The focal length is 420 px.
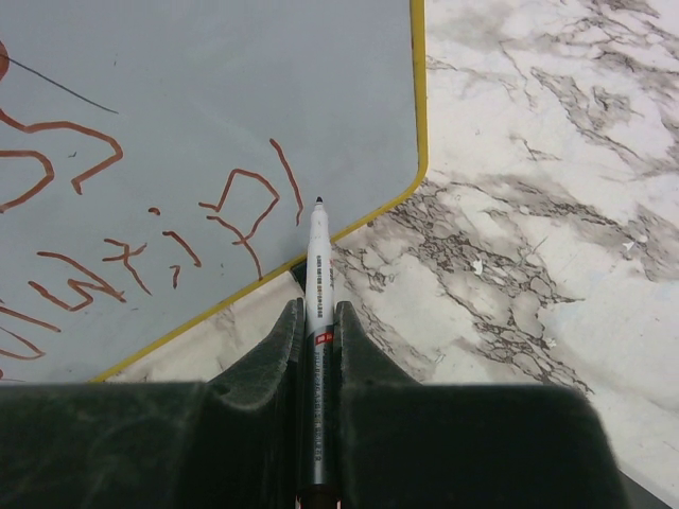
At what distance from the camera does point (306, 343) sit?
0.384 feet

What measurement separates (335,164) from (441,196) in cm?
9.2

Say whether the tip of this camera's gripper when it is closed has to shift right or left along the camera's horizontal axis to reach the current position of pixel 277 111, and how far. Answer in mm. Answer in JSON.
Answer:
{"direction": "left", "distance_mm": 19}

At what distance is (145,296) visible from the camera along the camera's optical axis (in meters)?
0.193

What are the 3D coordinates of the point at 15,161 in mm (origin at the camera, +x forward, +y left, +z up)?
(122, 97, 28)

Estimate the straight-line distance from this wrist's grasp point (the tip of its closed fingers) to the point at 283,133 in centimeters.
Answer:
7.2

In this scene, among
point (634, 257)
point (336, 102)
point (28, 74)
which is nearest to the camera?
point (28, 74)

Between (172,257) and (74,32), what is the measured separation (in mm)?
97

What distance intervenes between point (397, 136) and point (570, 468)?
0.182m

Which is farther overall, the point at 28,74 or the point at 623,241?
the point at 623,241

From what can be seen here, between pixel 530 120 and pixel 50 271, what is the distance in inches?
10.95

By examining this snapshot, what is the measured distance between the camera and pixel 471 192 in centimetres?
25.7

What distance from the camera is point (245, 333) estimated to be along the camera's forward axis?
0.239 metres

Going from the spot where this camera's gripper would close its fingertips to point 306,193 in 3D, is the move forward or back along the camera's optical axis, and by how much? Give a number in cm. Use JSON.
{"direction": "forward", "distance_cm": 4.7}

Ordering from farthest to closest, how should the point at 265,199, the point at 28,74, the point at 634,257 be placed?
the point at 634,257
the point at 265,199
the point at 28,74

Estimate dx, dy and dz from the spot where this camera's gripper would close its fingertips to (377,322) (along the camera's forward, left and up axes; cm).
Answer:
(8.5, -2.5, -1.7)

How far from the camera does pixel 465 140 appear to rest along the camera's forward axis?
270mm

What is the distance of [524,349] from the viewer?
0.726 ft

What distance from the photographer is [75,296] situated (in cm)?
17.2

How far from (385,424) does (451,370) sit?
0.202 m

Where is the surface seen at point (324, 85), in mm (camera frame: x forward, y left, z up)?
(157, 7, 65)

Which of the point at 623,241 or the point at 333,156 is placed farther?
the point at 623,241

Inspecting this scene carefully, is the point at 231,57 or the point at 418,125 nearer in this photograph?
the point at 231,57

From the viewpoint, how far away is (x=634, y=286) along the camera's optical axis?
22.7cm

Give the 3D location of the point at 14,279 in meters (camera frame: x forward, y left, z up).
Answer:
(0.151, 0.121, -0.008)

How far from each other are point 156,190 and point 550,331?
0.205 metres

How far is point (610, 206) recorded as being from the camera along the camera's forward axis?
24.4 cm
